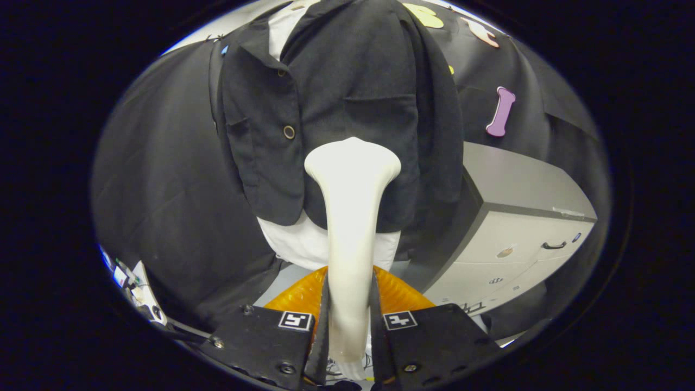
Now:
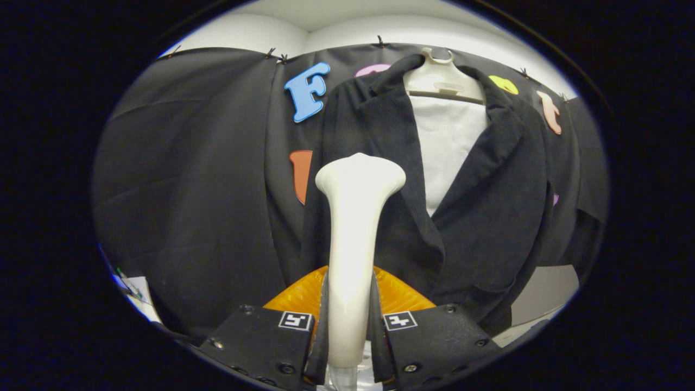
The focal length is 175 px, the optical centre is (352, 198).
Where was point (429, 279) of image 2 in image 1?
[289, 108]
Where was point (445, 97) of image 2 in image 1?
[292, 10]
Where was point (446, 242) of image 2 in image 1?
[291, 73]
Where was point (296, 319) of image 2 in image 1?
on the gripper
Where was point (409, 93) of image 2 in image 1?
[271, 19]
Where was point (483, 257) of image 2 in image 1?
[334, 72]
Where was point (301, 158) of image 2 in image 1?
hidden
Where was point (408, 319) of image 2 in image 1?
on the gripper
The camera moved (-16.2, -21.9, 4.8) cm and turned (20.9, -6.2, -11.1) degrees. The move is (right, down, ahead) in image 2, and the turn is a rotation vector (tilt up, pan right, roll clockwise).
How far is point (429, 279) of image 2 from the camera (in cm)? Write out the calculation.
In image 1: (289, 108)
Lens distortion: too large to triangulate
Depth by eye ≈ 21.8 cm
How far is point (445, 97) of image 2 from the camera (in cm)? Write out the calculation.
In image 1: (292, 10)
Lens distortion: too large to triangulate
Depth by eye ≈ 19.3 cm
